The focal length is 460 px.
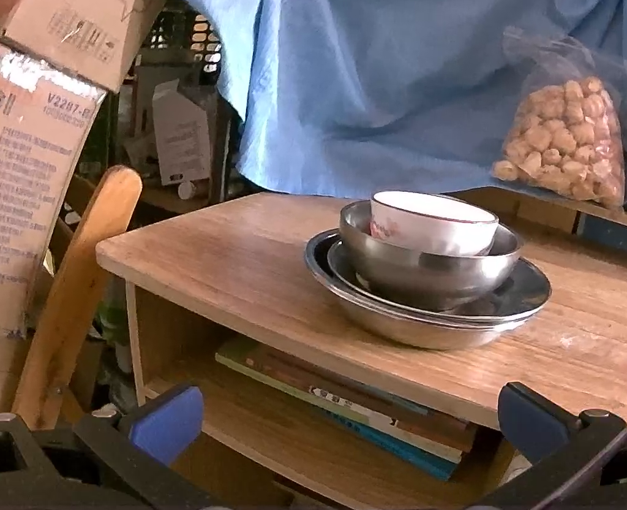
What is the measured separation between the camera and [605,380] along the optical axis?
239 millimetres

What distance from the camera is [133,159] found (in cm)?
71.9

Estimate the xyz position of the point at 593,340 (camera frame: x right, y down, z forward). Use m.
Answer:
(0.205, 0.062, 0.288)

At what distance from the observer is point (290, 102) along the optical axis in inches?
21.30

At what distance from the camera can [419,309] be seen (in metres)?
0.24

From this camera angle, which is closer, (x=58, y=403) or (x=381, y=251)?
(x=381, y=251)

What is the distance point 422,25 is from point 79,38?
0.39 metres

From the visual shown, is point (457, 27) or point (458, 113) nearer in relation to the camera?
point (457, 27)

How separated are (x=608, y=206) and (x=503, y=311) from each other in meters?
0.30

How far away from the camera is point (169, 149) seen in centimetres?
62.2

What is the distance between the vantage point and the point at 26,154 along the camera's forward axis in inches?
14.40

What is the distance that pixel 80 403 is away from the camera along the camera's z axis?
1.698ft

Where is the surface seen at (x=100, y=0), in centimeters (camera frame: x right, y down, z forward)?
(-22.0, -25.7, 37.7)

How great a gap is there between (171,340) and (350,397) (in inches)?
6.81

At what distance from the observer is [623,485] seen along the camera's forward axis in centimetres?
5.3

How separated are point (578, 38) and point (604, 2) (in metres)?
0.07

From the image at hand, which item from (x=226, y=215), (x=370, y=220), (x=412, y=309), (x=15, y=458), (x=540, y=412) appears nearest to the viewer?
(x=15, y=458)

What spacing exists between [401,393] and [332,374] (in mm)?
147

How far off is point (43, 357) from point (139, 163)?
1.266 ft

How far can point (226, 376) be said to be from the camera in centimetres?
41.4

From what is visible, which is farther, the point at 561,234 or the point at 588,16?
the point at 561,234

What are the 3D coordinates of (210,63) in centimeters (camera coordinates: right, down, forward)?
(-19.2, -34.8, 77.0)

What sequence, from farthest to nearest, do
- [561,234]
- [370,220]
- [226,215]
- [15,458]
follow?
[561,234], [226,215], [370,220], [15,458]
